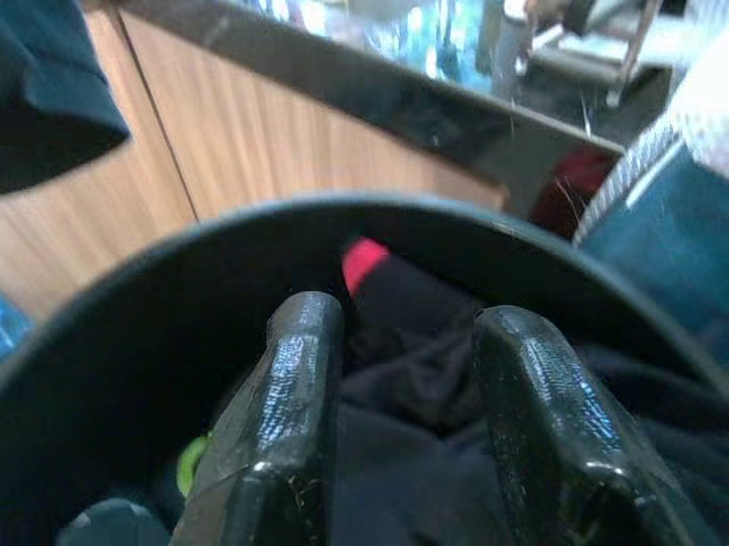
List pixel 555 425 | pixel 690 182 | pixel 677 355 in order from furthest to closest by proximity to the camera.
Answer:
pixel 690 182, pixel 677 355, pixel 555 425

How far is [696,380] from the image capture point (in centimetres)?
18.8

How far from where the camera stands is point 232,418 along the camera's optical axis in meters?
0.06

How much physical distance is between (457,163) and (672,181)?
0.28 m

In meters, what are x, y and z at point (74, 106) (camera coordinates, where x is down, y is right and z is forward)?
(-0.068, -0.121, 0.189)

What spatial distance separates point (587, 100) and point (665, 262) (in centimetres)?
20.0

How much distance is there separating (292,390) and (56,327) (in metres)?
0.20

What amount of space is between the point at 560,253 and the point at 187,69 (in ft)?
2.96

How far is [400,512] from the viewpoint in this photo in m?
0.17

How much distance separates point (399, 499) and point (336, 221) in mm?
147

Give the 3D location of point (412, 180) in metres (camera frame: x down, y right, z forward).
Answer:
(-0.130, 0.061, 0.656)

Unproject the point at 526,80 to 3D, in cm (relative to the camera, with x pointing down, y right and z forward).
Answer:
(-20.7, 17.0, 49.9)

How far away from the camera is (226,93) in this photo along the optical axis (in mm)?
865

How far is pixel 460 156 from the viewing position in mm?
568

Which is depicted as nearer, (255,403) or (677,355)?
(255,403)

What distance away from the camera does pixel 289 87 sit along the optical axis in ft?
2.41

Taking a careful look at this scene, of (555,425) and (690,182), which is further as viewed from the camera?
(690,182)

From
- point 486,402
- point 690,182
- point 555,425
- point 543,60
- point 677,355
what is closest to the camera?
point 555,425

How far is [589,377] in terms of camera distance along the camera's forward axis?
0.230ft

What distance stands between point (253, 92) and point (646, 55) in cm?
60.5

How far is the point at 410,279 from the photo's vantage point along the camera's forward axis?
256mm

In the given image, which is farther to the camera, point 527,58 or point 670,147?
point 527,58

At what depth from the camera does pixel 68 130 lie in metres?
0.19
